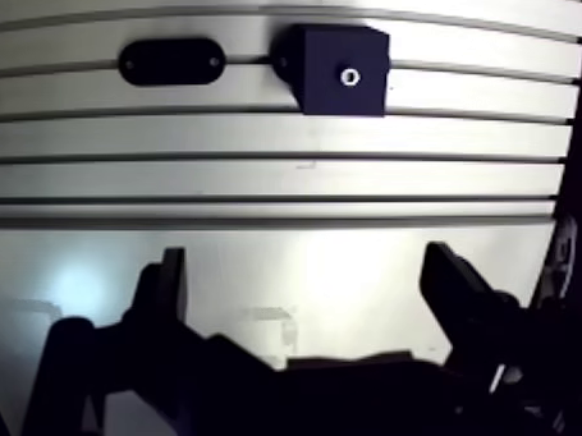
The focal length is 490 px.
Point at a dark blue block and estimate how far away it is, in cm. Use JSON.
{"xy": [339, 72], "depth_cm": 39.8}
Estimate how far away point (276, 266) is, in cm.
55.5
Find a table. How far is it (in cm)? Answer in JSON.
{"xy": [230, 173], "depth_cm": 51.9}
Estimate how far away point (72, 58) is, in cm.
46.8
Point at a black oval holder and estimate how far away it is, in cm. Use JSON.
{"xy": [172, 62], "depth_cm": 45.1}
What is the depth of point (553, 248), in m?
0.541
